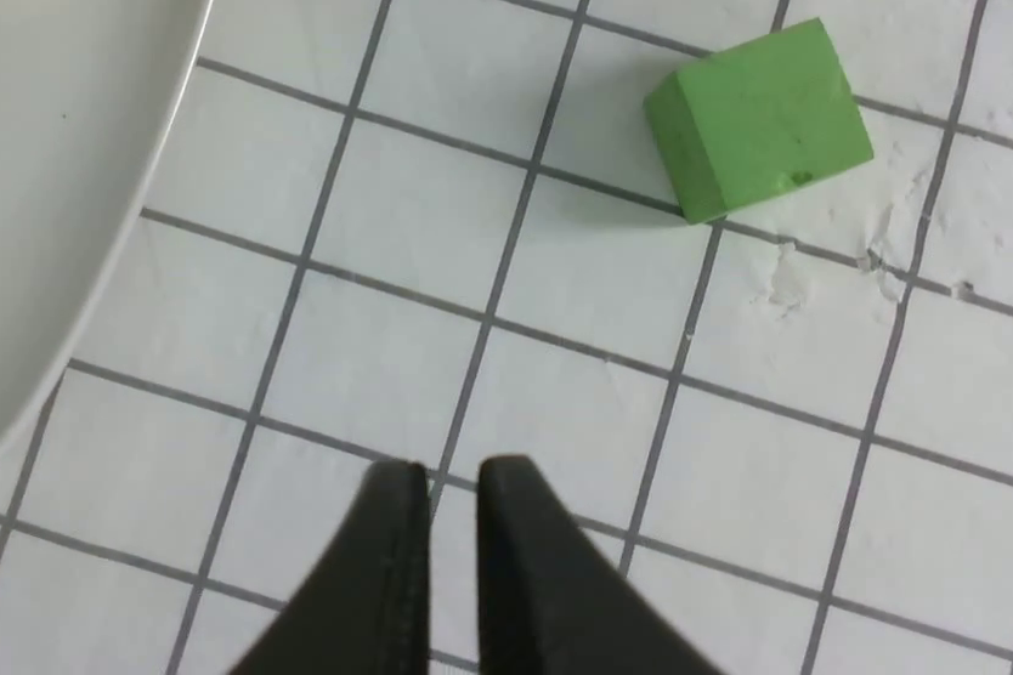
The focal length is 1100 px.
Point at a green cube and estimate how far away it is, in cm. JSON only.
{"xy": [754, 112], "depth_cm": 24.6}
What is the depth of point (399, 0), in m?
0.286
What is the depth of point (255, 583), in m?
0.270
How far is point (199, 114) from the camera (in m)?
0.282
